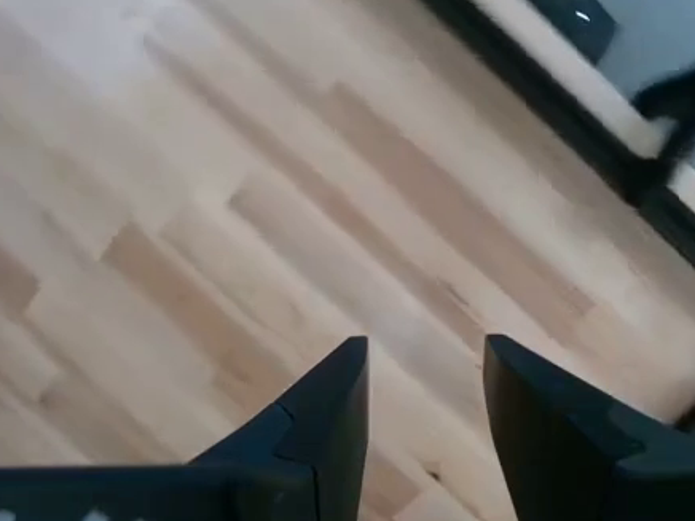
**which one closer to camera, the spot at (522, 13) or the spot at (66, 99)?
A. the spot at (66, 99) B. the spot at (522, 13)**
B

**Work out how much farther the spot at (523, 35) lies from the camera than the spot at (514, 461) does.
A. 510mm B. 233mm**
B

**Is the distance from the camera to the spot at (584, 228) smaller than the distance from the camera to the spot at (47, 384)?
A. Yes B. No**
A

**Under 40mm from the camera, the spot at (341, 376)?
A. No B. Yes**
A

